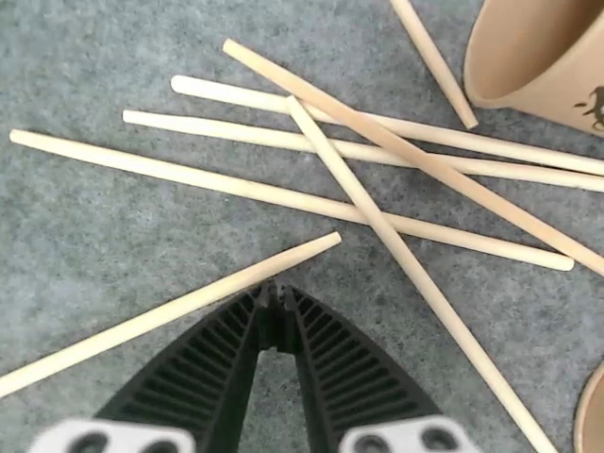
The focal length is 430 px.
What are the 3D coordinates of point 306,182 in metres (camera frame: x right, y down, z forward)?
(0.003, -0.014, 0.154)

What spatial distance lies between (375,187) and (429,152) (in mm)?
25

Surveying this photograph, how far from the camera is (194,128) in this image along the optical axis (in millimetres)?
151

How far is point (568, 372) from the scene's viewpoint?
15.4 centimetres

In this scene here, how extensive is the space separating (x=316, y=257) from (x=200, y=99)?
70mm

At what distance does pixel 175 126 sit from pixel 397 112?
0.081 metres

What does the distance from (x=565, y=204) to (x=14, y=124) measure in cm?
19.9

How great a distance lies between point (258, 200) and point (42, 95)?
0.269 ft

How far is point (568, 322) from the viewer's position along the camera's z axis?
0.513 feet

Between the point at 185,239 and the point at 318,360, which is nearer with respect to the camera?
the point at 318,360

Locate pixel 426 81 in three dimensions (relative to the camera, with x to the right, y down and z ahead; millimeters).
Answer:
(49, -53, 163)

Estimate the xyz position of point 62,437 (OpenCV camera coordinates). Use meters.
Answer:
(-0.038, 0.035, 0.070)

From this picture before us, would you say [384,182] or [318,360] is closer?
[318,360]

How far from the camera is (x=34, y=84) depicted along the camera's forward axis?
14.8 centimetres

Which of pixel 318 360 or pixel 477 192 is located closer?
pixel 318 360

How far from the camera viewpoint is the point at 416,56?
0.538 ft

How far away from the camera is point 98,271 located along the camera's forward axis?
142 mm

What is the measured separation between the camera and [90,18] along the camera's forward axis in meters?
0.153

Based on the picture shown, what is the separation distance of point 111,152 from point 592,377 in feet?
0.614

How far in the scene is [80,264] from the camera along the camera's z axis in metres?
0.142

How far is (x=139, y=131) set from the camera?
150 millimetres
